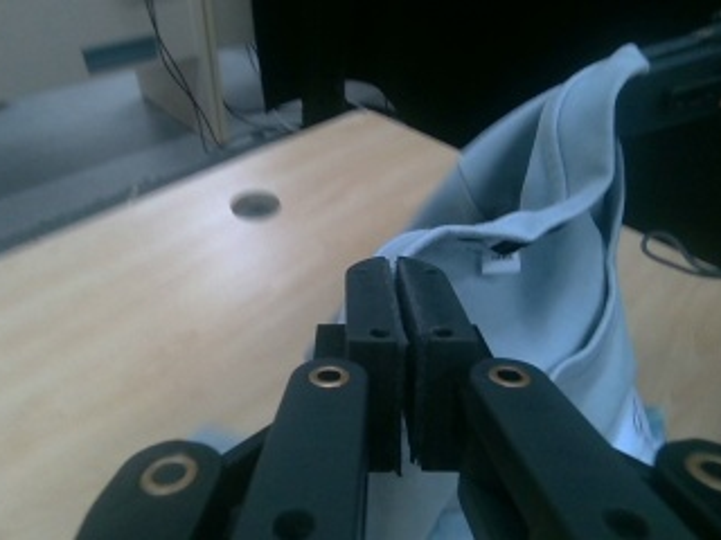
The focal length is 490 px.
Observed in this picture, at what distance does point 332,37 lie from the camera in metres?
1.406

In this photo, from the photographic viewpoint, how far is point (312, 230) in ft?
1.528

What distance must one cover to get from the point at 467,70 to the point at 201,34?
76.1 cm

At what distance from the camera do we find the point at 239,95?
181.2 centimetres

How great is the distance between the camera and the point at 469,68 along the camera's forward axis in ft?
4.142

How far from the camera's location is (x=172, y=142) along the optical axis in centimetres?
160.9

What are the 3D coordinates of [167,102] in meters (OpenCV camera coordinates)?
(-0.687, -0.598, 1.707)

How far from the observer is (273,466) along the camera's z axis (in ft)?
0.176

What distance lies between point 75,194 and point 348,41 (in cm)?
91.2

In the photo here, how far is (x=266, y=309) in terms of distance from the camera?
38.7 centimetres

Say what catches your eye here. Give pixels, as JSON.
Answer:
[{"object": "shirt", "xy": [550, 226]}]

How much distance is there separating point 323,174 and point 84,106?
5.371ft

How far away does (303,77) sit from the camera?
148.1 cm

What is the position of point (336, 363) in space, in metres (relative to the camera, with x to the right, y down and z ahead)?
(-0.004, 0.014, 0.073)

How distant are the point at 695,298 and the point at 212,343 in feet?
1.332

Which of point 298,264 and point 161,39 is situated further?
point 161,39

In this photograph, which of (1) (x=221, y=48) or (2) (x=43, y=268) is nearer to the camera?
(2) (x=43, y=268)

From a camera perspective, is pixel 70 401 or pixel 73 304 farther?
pixel 73 304
